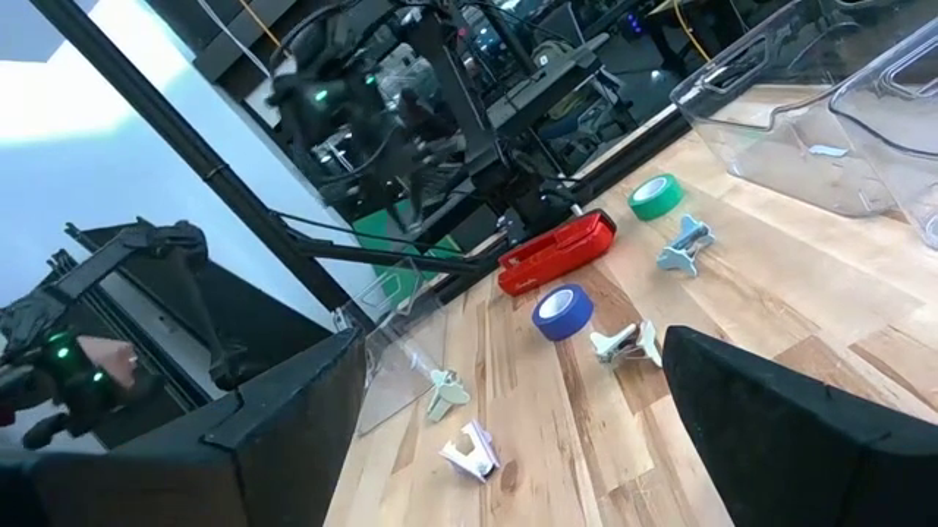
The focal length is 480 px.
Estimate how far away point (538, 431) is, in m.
0.399
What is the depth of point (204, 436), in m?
0.060
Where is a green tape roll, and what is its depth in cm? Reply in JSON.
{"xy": [655, 196], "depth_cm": 55.1}
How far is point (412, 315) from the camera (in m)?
0.823
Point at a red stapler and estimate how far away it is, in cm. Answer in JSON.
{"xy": [575, 242], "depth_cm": 58.0}
